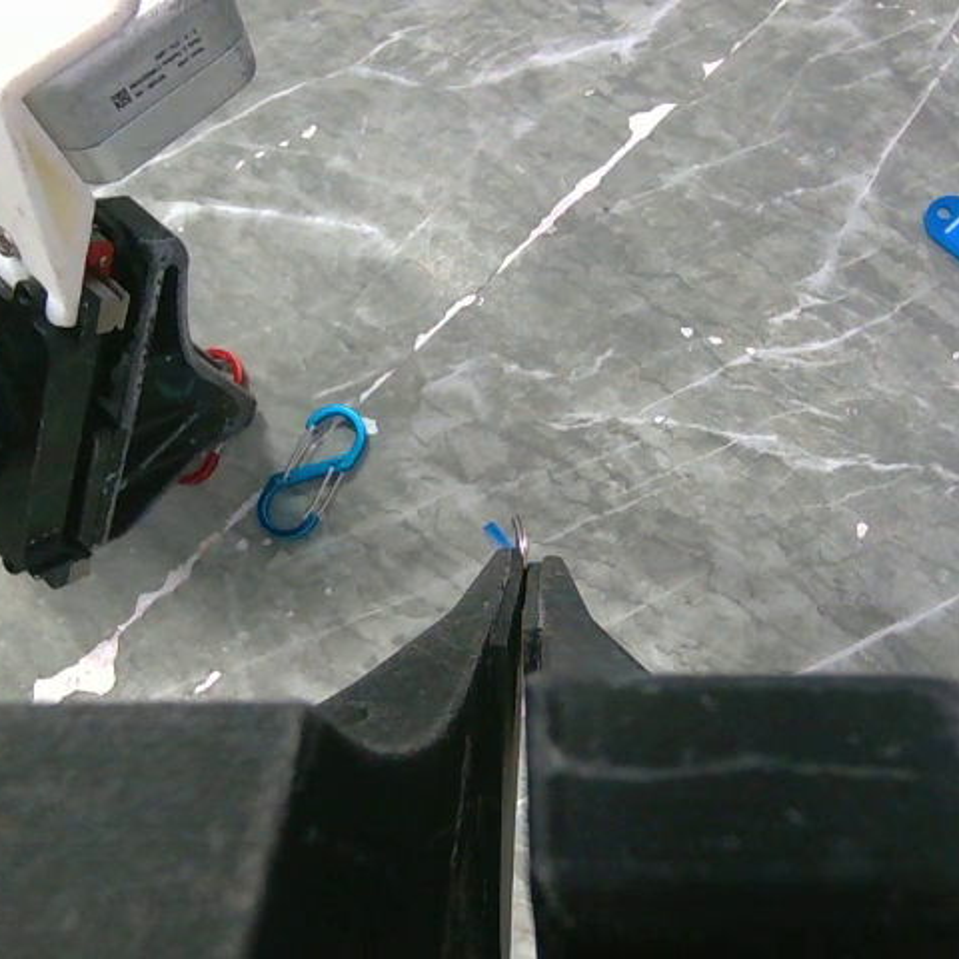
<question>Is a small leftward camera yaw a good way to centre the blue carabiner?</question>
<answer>yes</answer>
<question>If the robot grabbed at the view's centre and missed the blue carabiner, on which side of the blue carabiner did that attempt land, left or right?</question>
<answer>right</answer>
